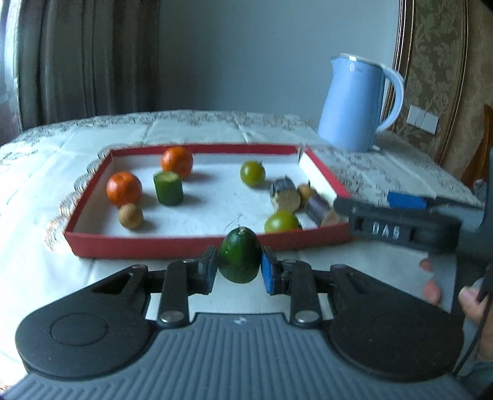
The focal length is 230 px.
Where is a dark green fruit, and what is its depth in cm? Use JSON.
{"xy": [239, 254], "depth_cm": 13.1}
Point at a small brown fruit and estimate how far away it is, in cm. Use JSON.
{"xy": [130, 216], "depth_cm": 21.3}
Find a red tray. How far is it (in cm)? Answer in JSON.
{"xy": [173, 244], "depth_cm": 18.6}
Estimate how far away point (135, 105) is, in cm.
108.5
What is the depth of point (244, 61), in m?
1.036
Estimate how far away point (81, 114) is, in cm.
70.8
